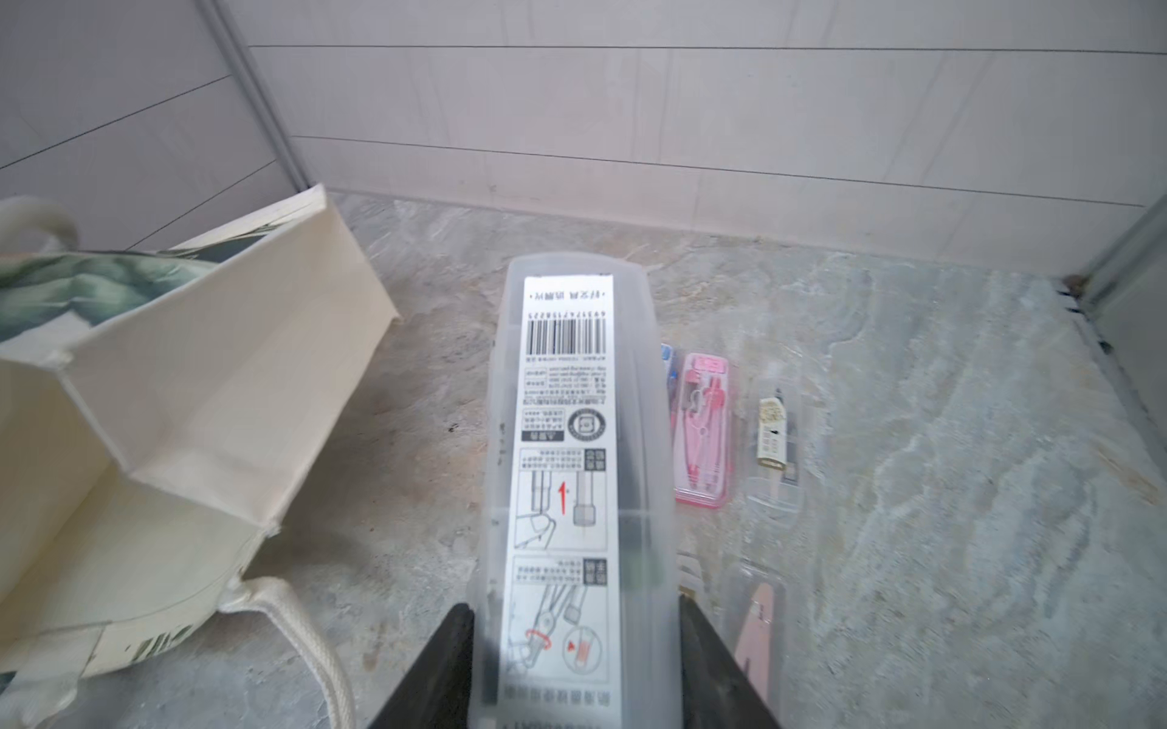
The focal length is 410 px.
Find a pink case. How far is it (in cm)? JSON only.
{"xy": [700, 429], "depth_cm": 36.0}
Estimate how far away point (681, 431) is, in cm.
36.3
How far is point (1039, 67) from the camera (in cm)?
37.4
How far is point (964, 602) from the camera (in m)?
0.280
